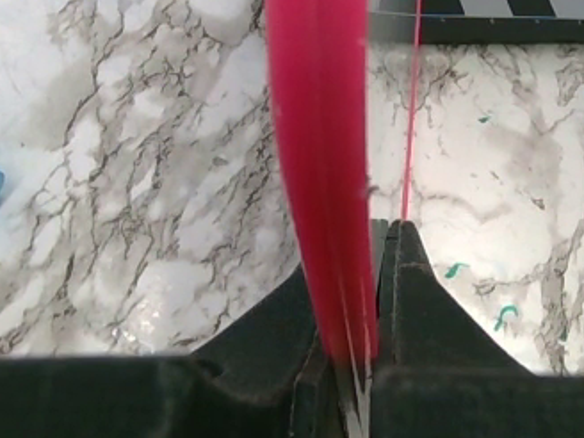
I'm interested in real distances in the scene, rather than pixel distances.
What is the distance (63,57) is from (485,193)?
234mm

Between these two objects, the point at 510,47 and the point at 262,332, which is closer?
the point at 262,332

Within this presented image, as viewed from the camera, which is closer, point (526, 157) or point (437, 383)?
point (437, 383)

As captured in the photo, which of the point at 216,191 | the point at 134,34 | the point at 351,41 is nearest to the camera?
the point at 351,41

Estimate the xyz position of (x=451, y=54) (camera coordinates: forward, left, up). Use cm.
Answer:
(42.6, -10.1, 10.4)

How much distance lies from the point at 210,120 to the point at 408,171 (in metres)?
0.11

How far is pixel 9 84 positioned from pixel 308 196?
322mm

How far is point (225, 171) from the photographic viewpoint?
1.168 ft

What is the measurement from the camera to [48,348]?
30.6 centimetres

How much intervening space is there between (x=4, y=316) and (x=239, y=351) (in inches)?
9.80

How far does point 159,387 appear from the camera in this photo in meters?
0.04

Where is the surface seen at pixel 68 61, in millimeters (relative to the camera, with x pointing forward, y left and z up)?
(362, 111, 80)

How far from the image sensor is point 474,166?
39.3 centimetres

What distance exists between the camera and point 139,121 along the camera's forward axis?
35.7cm

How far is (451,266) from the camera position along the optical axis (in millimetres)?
363

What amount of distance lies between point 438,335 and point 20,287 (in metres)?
0.26

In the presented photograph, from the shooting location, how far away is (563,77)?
0.44 meters

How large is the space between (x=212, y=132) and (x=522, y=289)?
0.18 meters

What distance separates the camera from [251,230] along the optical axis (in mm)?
347

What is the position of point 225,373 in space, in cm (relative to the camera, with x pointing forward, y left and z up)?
(7.8, 0.7, -1.6)

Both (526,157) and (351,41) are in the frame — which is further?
(526,157)

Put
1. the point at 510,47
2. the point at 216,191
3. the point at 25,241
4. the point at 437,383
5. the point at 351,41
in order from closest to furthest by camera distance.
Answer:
the point at 437,383 < the point at 351,41 < the point at 25,241 < the point at 216,191 < the point at 510,47

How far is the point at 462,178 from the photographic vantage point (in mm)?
388
